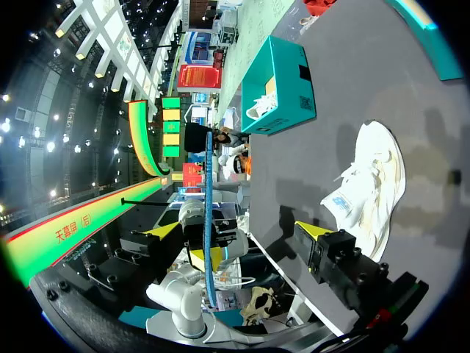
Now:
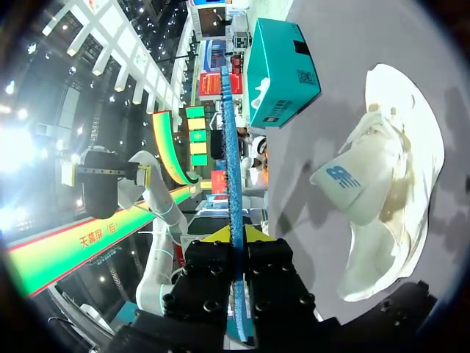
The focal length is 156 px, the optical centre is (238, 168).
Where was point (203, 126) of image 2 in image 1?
[178, 118]
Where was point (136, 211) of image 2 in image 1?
[109, 202]
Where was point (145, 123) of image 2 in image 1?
[120, 112]
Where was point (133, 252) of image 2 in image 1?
[105, 245]
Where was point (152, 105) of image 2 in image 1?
[129, 93]
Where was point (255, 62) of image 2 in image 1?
[253, 72]
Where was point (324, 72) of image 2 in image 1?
[322, 101]
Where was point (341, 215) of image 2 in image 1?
[323, 217]
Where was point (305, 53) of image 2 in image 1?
[307, 78]
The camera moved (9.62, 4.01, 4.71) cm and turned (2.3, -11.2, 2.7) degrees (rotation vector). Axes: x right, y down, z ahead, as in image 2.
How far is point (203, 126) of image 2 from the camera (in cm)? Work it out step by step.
Same point in image 1: (178, 118)
Lens distortion: too large to triangulate
Estimated depth ≈ 719.9 cm
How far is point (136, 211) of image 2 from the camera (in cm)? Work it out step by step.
Same point in image 1: (109, 202)
Lens distortion: too large to triangulate
Estimated depth ≈ 520.4 cm
